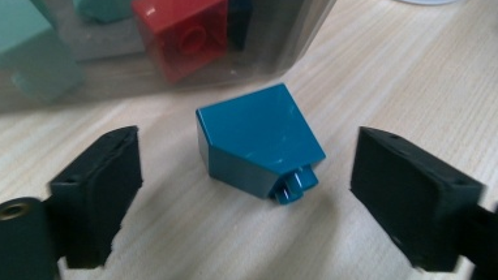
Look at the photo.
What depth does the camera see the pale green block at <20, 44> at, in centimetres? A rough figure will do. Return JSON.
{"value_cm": 9}
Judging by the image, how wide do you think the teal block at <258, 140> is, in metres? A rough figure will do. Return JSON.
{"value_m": 0.04}
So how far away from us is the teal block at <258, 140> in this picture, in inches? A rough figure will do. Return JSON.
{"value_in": 3}
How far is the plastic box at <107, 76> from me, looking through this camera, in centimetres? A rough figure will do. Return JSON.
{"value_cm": 11}
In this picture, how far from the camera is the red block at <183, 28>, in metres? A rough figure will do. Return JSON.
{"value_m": 0.09}
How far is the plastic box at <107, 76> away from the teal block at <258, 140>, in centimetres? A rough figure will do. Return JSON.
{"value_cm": 7}
